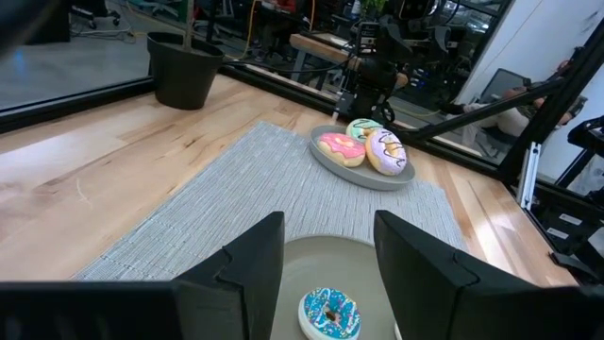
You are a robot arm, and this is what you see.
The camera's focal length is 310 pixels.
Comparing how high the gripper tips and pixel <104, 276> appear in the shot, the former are higher.
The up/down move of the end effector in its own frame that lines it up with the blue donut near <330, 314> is 12.8 cm down.
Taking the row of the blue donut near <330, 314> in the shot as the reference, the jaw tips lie above it.
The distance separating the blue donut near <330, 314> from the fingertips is 15.5 cm.
